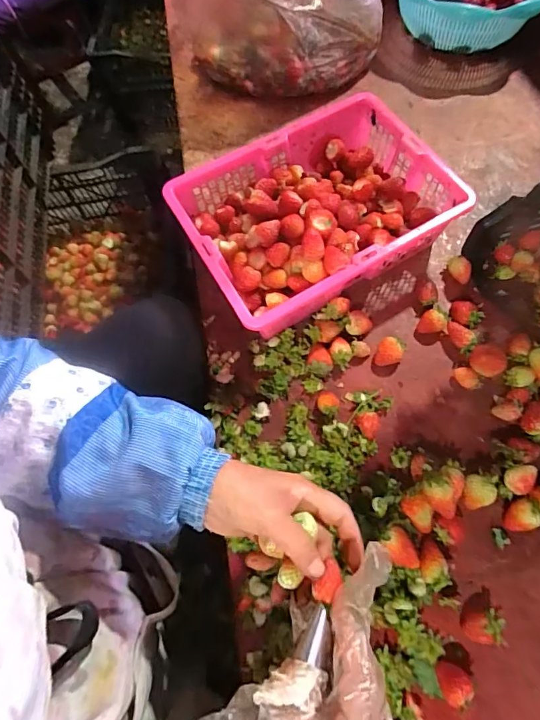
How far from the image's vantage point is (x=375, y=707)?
0.28m

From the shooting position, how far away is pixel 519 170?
56.5 cm

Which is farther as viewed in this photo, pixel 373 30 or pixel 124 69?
pixel 124 69

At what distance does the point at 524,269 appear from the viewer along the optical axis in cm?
47.5

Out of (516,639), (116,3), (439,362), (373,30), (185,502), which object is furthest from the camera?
(116,3)

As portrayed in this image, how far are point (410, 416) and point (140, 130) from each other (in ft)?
3.52

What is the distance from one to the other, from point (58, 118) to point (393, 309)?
3.813 feet

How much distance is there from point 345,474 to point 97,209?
31.53 inches

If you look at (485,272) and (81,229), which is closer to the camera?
(485,272)

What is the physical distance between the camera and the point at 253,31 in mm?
596

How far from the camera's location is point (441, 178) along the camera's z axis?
474 mm

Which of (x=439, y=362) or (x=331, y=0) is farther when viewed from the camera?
(x=331, y=0)

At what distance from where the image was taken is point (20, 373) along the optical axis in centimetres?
34.6

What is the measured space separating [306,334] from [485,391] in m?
0.20

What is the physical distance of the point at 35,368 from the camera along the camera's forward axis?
352 millimetres

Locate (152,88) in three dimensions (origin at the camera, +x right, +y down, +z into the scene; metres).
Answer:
(-0.275, -0.642, 0.992)

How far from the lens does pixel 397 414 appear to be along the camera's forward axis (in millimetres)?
464

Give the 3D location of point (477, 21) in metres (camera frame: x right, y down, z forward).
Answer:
(0.305, -0.498, 0.585)

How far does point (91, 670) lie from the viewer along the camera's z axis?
37.0 centimetres

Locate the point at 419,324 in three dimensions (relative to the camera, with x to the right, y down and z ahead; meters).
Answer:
(0.167, -0.041, 0.487)

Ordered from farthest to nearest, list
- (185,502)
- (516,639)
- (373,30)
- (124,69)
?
(124,69) > (373,30) > (516,639) > (185,502)

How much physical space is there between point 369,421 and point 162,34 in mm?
1178

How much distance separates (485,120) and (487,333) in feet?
1.14
